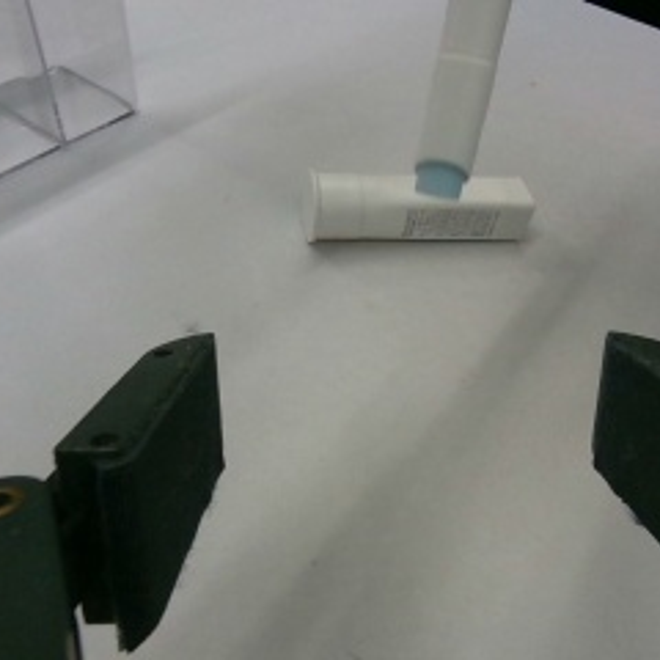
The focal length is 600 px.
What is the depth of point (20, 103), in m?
0.221
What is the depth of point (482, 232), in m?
0.239
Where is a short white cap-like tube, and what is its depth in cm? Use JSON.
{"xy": [356, 207], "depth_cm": 21.7}
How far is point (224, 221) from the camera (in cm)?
23.4
